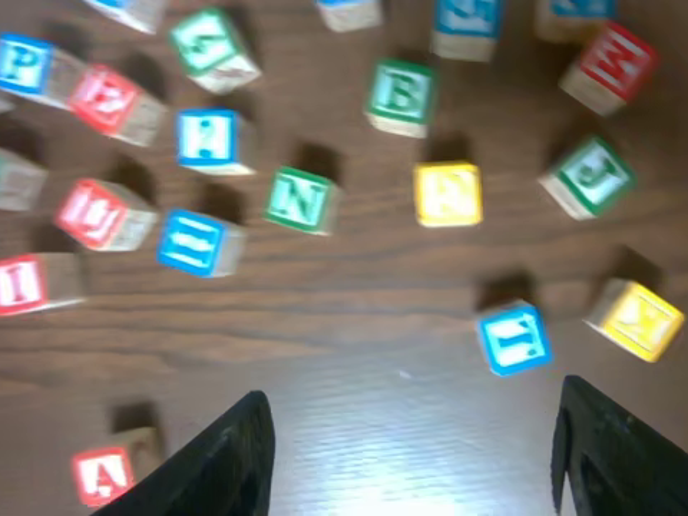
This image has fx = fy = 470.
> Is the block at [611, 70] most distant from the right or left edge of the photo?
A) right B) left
B
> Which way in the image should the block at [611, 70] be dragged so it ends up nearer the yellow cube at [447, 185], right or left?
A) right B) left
B
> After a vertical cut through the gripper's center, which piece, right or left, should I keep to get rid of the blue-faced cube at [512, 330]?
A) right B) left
B
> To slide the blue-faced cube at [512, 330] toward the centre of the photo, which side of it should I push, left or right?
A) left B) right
B
